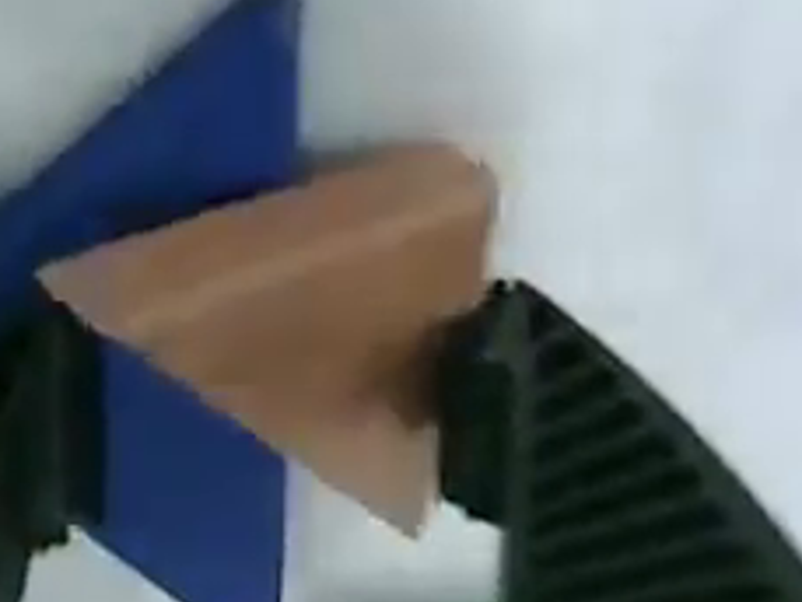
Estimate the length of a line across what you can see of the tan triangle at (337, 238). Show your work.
Physical span ≈ 2.4 cm
Endpoints: (223, 412), (403, 140)
Span in pixels = √((403 − 223)² + (412 − 140)²) = 326 px
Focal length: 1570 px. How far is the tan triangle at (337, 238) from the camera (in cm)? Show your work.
Distance = focal length × physical span ÷ span in pixels = 1570 × 2.4 ÷ 326 = 11.6 cm
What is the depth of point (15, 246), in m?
0.11
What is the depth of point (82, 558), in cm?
13.3
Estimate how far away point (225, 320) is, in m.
0.11
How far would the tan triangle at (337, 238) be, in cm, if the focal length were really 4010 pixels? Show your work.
Distance = focal length × physical span ÷ span in pixels = 4010 × 2.4 ÷ 326 = 29.5 cm
